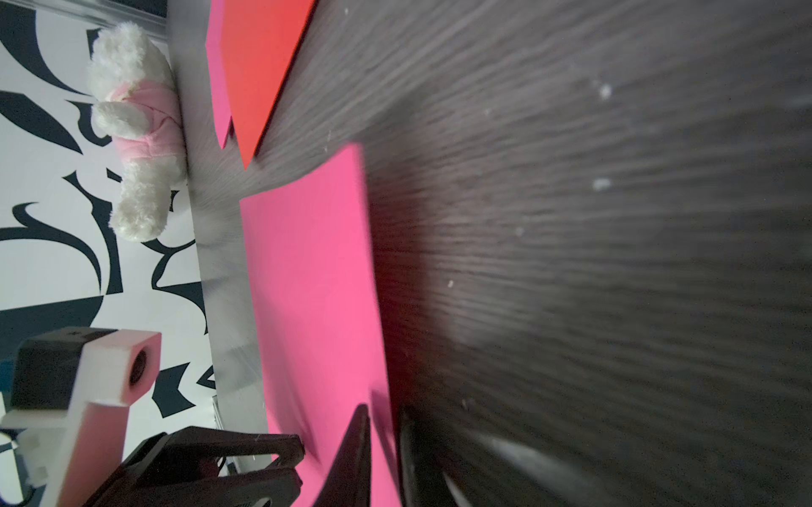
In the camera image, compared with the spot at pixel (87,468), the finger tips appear higher.
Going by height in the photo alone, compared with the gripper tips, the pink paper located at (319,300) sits higher.
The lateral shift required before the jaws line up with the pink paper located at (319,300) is 3.3 cm left.
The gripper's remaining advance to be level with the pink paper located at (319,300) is 4.4 cm.
